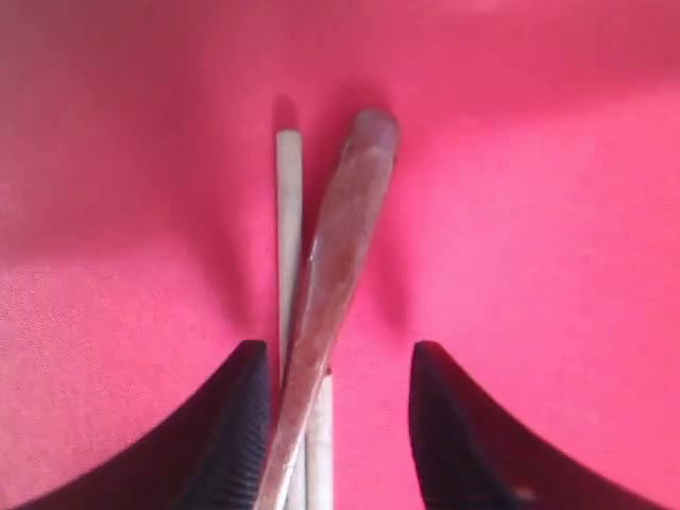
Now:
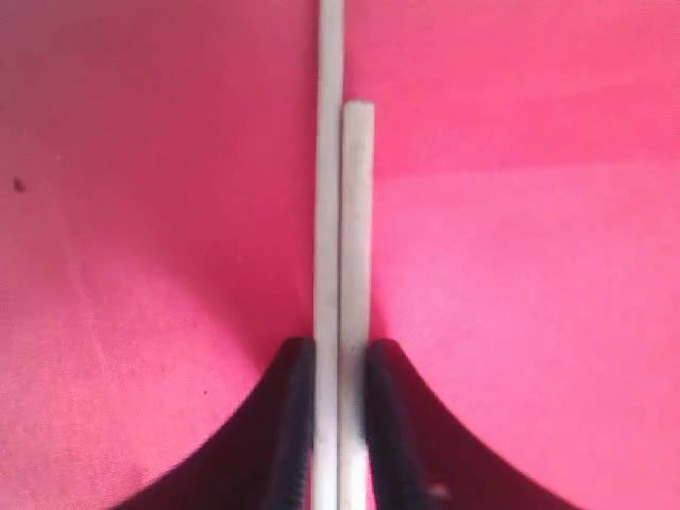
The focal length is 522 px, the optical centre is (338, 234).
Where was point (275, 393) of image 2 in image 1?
on the gripper
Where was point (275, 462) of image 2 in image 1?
on the gripper
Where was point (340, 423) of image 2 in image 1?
out of view
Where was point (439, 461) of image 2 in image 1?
on the gripper
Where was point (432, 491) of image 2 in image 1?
on the gripper
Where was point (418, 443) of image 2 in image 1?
on the gripper
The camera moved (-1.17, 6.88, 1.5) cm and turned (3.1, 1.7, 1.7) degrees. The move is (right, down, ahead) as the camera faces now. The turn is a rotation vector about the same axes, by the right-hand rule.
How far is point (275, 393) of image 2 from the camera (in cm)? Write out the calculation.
In image 1: it moves with the camera, so can't triangulate
Depth ≈ 9.1 cm
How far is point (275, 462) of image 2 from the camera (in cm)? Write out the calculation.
In image 1: it moves with the camera, so can't triangulate
Depth ≈ 7.1 cm
